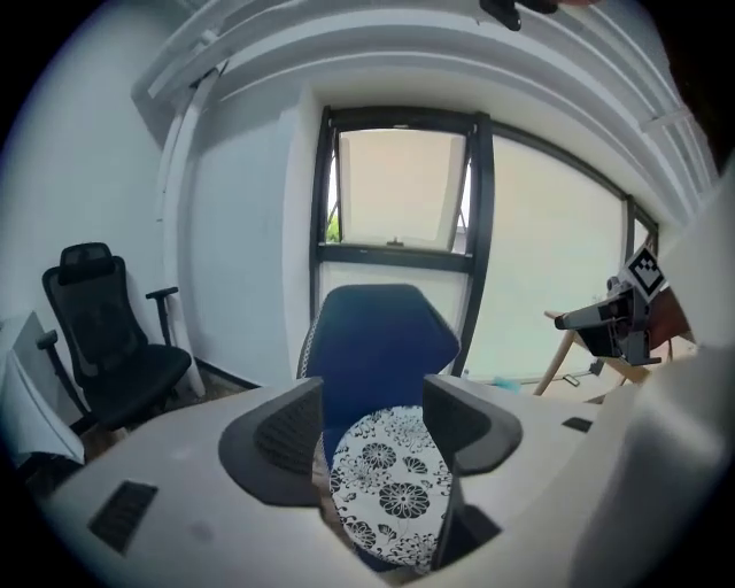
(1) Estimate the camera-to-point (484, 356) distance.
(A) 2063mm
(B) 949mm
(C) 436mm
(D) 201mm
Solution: (B)
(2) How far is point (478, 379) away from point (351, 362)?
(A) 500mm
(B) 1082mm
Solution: (B)
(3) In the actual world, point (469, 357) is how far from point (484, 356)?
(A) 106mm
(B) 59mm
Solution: (A)
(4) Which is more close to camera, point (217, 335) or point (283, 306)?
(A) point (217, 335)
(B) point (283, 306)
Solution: (B)
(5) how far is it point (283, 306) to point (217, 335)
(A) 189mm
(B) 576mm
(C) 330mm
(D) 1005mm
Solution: (B)
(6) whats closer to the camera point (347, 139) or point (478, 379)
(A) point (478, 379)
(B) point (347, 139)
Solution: (B)
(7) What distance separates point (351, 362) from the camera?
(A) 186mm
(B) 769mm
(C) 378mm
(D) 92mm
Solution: (C)
